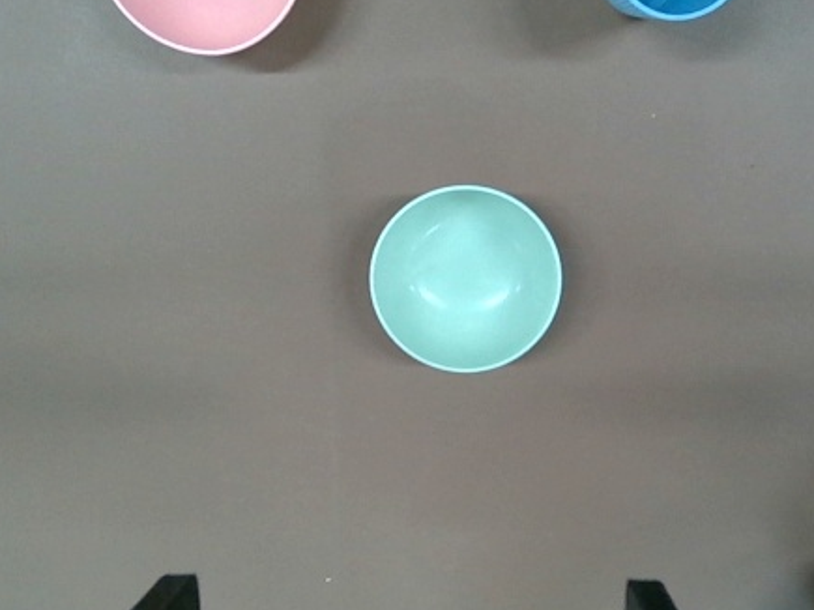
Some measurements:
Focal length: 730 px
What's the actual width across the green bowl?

Approximately 13.6 centimetres.

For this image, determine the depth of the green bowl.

Approximately 56.4 centimetres.

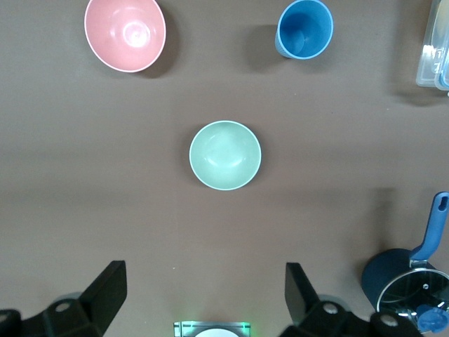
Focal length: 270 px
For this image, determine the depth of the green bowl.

Approximately 56.7 centimetres.

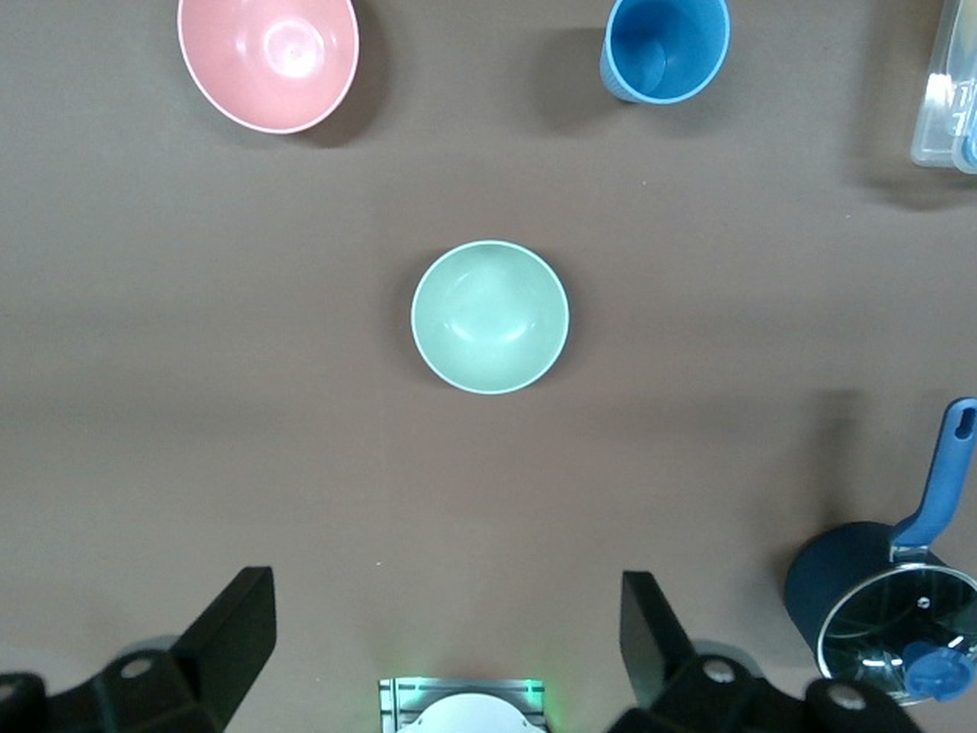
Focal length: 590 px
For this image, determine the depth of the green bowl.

Approximately 56.3 centimetres.

